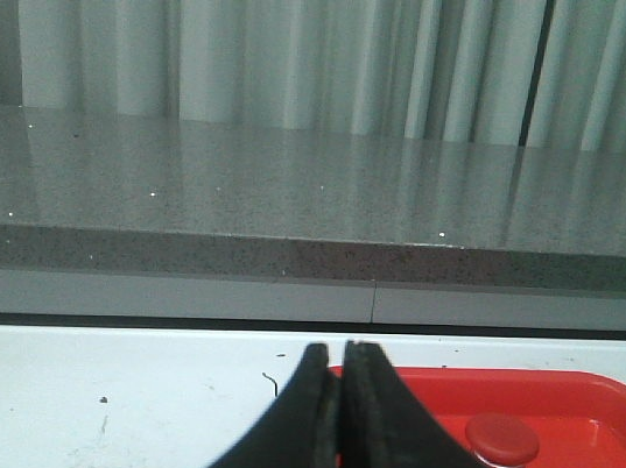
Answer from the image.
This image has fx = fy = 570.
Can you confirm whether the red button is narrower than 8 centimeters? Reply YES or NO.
YES.
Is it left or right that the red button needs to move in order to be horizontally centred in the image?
Left.
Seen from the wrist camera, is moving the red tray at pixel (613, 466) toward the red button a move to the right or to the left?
Left.
